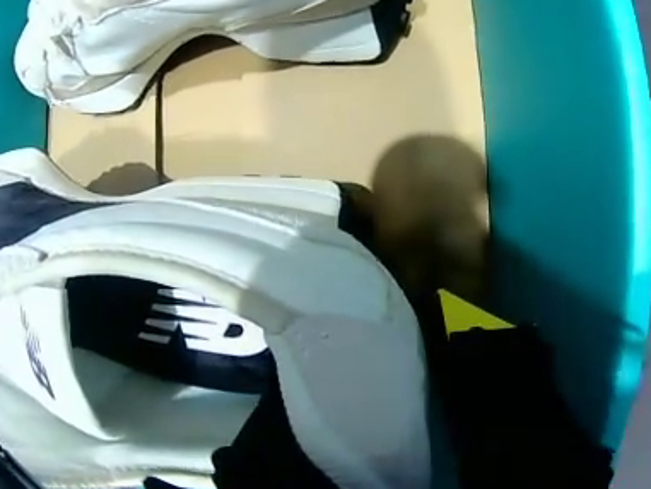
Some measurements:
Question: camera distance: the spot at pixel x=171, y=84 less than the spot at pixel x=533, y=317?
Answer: no

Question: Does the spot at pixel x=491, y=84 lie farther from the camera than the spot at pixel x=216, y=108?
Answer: no

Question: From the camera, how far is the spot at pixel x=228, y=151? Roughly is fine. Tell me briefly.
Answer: Somewhere near 214 mm.

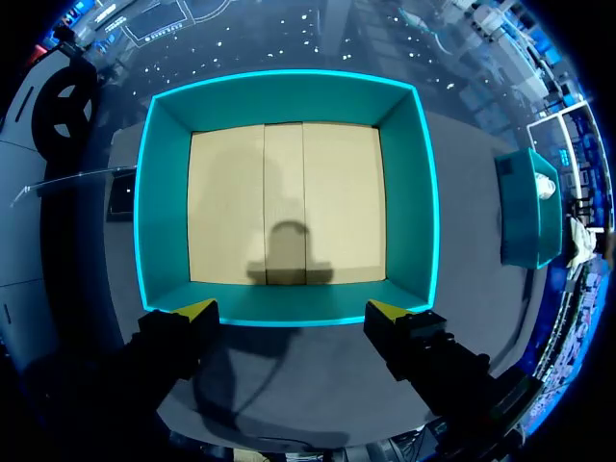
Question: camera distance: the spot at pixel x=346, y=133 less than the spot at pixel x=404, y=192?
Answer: no

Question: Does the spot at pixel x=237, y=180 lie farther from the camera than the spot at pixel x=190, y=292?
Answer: yes

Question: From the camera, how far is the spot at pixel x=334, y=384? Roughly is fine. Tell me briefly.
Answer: Somewhere near 344 mm.

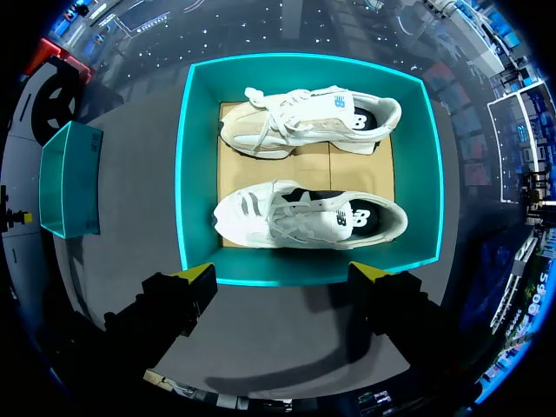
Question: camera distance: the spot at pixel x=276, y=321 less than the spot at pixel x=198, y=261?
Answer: no

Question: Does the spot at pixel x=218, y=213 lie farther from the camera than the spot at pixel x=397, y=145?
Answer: no

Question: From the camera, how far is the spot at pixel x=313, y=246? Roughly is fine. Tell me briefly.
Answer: Somewhere near 243 mm.

